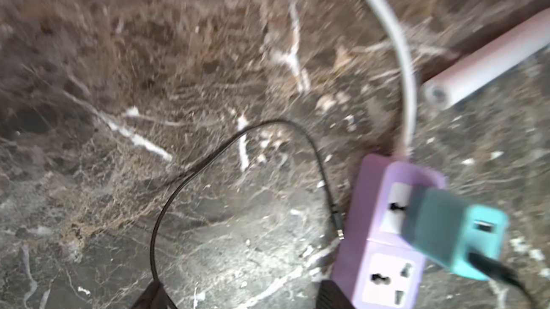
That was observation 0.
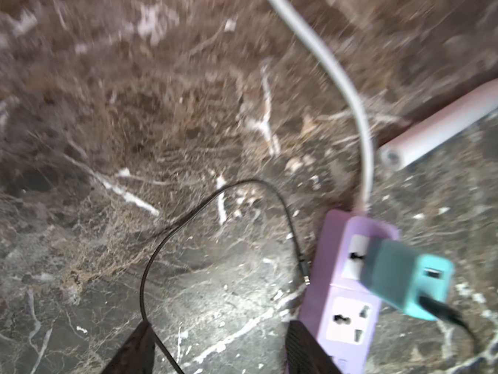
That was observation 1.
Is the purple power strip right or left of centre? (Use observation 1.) right
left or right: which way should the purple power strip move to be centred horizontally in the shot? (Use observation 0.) left
